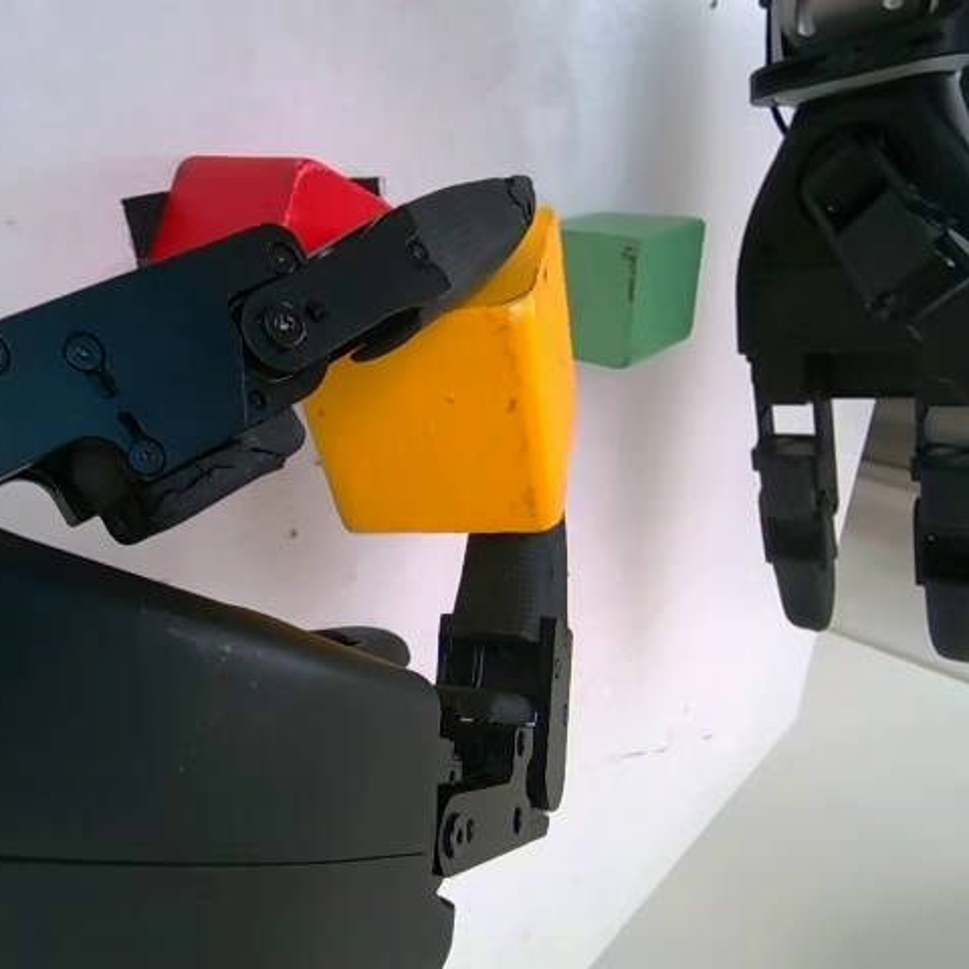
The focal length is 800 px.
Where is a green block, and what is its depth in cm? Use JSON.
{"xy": [632, 267], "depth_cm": 28.4}
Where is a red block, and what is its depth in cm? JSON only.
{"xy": [221, 196], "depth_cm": 17.9}
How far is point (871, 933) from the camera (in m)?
0.86
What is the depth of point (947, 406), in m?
0.25
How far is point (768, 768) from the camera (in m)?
1.06
